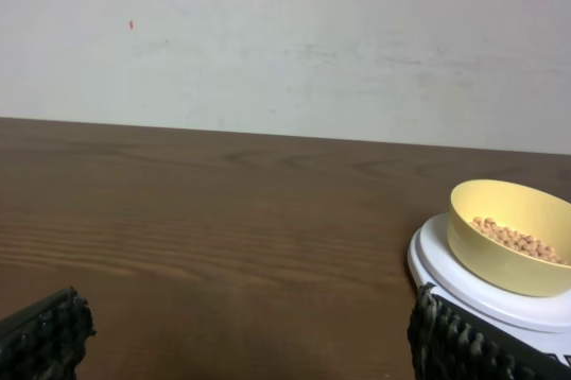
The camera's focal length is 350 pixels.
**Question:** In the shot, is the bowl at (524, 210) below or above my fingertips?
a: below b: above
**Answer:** b

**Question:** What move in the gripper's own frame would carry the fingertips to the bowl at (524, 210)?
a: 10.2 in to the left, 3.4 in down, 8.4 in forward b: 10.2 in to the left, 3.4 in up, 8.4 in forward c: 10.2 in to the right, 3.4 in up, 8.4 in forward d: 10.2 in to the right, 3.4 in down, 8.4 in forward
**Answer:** d

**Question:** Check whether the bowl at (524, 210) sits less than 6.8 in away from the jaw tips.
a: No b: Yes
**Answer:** a

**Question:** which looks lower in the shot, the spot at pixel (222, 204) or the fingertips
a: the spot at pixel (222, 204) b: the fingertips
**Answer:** b

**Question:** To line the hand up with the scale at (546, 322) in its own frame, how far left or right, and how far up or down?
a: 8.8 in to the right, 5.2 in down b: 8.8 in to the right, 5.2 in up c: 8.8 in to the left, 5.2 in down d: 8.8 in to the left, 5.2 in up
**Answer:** a

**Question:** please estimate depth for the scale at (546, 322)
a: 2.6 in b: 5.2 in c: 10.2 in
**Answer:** c

